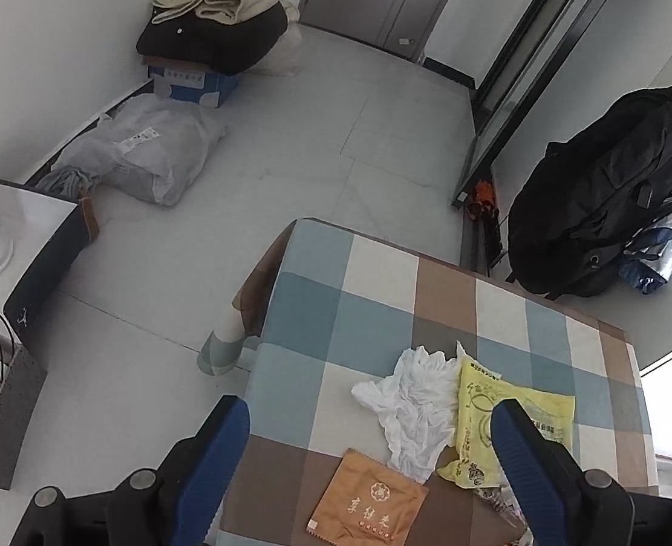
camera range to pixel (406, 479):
22 cm
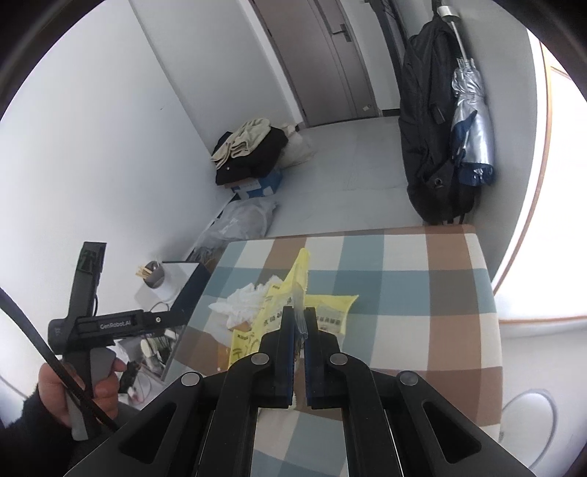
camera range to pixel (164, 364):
70 cm
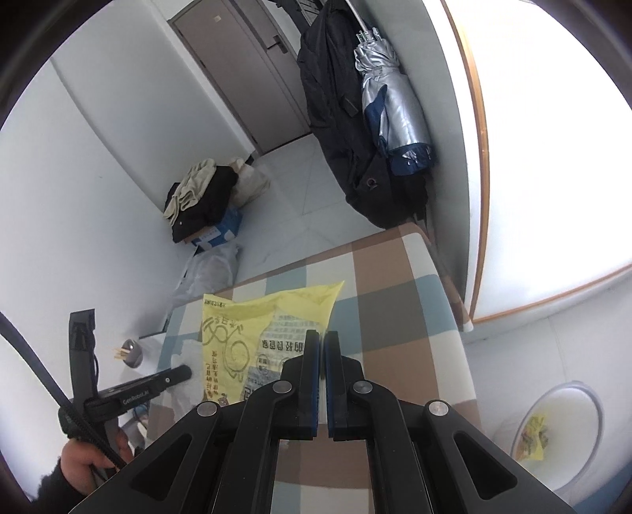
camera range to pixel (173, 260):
123 cm
